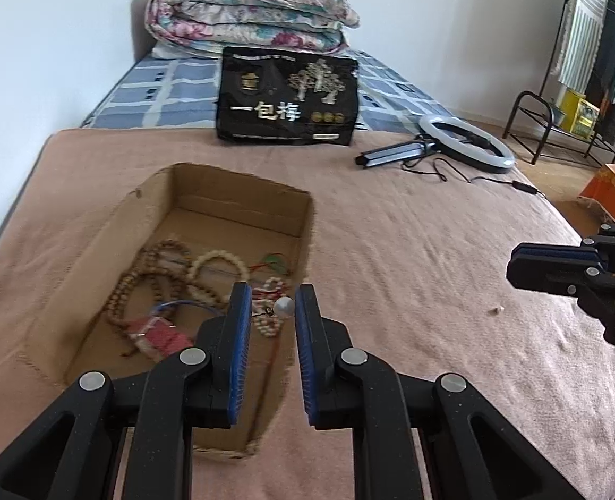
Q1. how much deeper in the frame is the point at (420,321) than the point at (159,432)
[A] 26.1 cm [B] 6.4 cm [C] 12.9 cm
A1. A

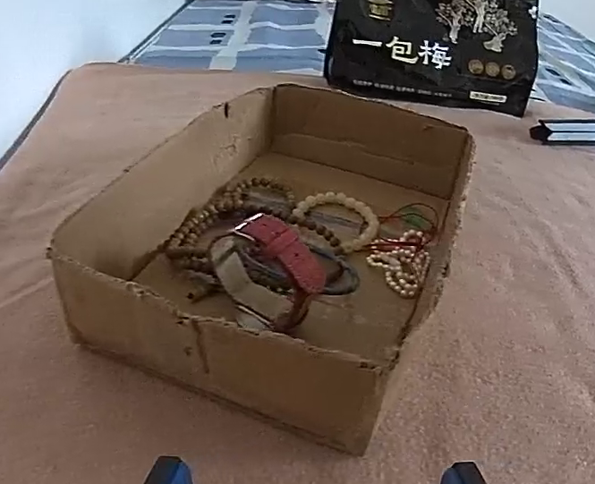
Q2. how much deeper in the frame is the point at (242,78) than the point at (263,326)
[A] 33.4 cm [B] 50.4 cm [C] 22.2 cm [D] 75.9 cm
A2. A

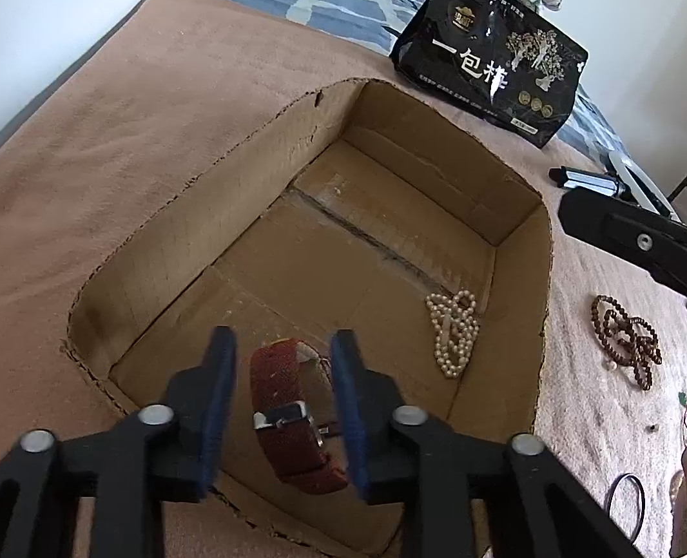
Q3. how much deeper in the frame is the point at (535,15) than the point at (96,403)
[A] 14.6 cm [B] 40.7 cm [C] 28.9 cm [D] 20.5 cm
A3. D

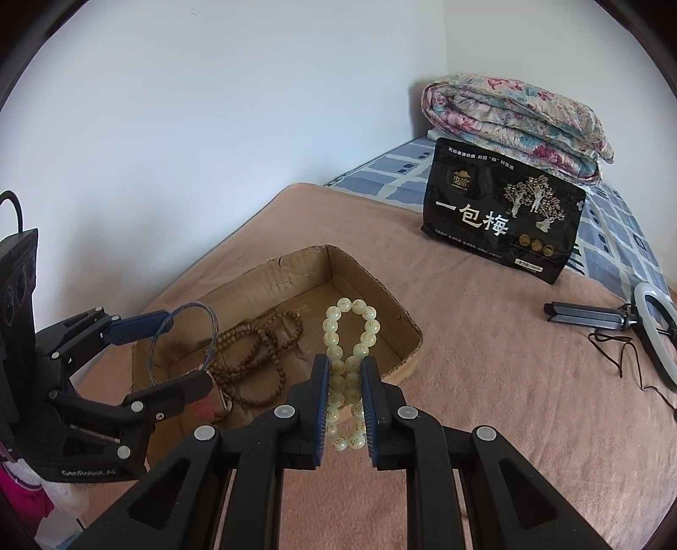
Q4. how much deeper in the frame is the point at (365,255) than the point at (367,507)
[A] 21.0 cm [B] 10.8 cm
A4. A

